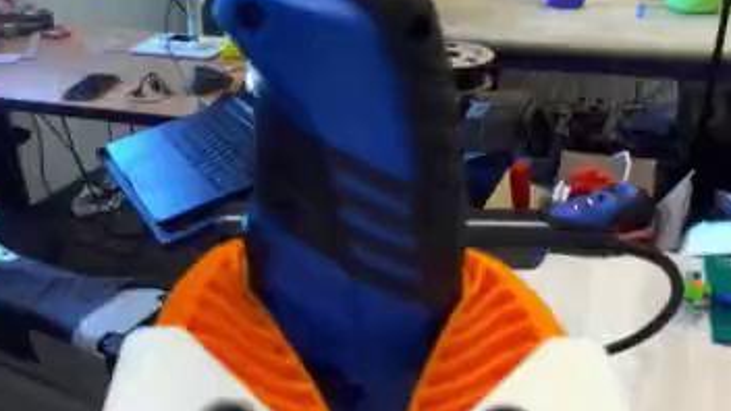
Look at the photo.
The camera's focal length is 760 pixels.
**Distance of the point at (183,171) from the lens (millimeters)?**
approx. 1153 mm

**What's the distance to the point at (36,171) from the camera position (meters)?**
approx. 3.058 m

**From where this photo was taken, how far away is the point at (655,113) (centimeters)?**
approx. 310.0 cm

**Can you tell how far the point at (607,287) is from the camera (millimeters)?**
approx. 792 mm

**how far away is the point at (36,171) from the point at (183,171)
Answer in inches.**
approx. 86.0 in

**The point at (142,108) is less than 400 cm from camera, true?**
yes

